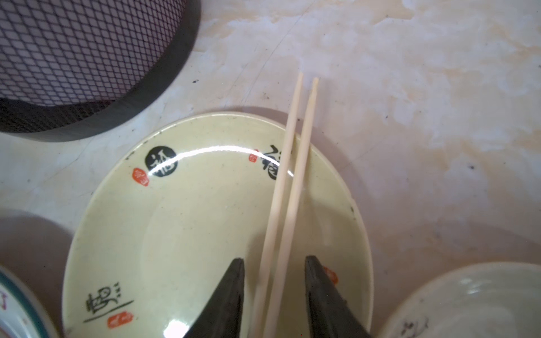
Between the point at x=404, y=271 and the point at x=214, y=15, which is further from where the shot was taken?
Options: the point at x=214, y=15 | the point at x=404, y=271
the point at x=214, y=15
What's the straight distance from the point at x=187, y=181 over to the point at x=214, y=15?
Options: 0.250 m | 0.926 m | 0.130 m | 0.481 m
0.130 m
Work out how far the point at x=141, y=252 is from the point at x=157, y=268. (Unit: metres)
0.013 m
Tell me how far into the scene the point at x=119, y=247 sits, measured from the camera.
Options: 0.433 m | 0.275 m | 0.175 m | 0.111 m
0.111 m
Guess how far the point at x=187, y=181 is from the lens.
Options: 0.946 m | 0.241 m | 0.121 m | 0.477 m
0.121 m
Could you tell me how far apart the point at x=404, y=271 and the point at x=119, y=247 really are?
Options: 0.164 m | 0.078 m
0.164 m
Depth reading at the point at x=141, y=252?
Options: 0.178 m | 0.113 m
0.113 m
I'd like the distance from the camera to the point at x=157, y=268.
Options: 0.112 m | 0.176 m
0.112 m
